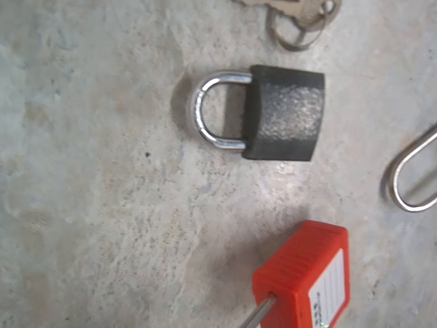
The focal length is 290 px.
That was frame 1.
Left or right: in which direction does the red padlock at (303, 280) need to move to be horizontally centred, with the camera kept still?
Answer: left
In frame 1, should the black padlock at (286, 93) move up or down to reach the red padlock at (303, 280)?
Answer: down
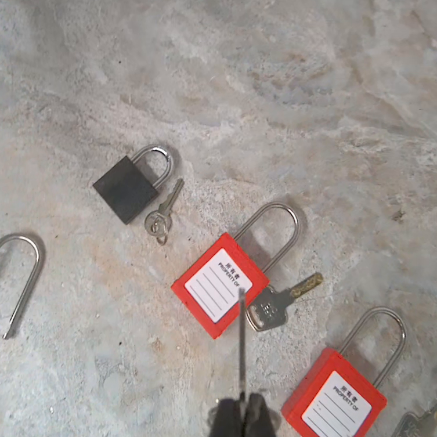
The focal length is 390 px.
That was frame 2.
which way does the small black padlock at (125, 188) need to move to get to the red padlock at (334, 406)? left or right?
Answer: right
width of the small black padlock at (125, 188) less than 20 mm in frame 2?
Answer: no
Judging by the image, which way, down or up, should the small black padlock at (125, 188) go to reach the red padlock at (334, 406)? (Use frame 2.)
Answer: down
